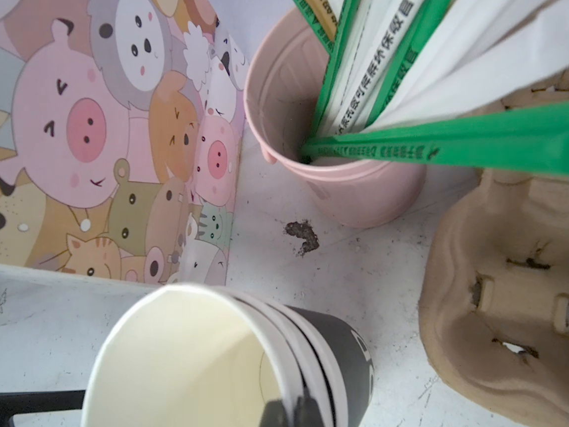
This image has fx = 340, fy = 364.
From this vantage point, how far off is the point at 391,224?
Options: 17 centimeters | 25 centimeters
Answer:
25 centimeters
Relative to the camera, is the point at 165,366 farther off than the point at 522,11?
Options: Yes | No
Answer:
Yes
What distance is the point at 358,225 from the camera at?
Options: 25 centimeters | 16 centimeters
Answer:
25 centimeters
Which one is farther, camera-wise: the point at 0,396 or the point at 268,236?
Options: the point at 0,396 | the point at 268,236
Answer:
the point at 268,236
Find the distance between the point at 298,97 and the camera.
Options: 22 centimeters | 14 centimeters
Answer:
22 centimeters
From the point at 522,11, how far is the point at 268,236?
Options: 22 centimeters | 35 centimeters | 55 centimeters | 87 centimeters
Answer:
22 centimeters
